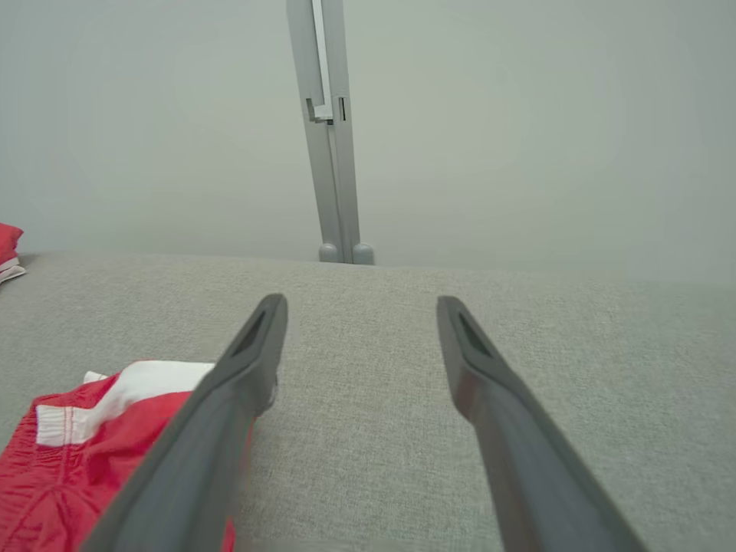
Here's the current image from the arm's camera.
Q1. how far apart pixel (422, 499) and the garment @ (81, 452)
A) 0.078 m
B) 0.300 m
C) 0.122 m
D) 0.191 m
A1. D)

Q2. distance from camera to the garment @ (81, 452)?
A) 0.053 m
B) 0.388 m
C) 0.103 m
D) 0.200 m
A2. D)

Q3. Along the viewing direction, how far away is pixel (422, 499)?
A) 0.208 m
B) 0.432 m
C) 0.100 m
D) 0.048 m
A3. A)

